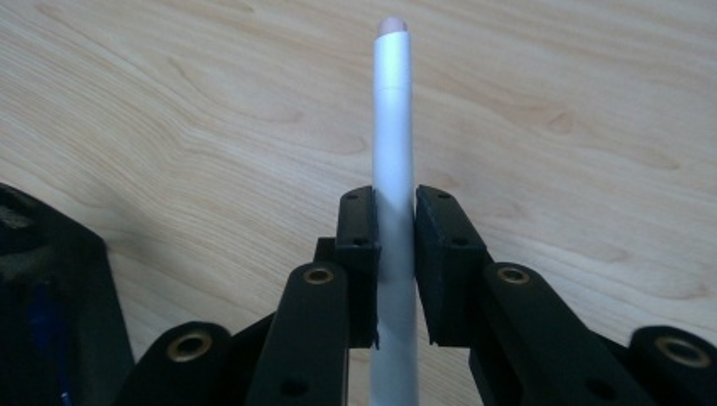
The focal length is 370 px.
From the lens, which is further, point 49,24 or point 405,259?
point 49,24

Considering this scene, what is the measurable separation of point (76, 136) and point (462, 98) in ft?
0.727

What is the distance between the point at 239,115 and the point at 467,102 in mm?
129

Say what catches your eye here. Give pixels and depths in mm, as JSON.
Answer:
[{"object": "white pen", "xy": [393, 153], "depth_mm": 107}]

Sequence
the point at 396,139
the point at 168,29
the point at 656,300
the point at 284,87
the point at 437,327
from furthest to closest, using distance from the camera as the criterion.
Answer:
the point at 168,29 > the point at 284,87 > the point at 656,300 > the point at 396,139 > the point at 437,327

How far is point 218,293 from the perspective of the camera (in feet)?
0.562

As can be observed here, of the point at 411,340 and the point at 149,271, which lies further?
the point at 149,271

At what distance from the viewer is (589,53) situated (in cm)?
21.4

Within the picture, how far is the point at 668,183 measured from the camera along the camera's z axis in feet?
0.592

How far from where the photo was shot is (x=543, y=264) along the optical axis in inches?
6.64

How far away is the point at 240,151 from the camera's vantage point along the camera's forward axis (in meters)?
0.200

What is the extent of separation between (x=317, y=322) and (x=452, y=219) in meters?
0.042

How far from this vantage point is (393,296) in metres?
0.095

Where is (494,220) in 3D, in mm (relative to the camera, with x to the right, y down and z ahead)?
(66, 9, 178)

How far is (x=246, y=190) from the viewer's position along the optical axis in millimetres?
191

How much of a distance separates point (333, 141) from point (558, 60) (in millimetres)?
140

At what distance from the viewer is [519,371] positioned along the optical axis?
0.055 metres

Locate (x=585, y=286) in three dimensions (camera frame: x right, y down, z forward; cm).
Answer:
(10.2, 3.8, 16.4)
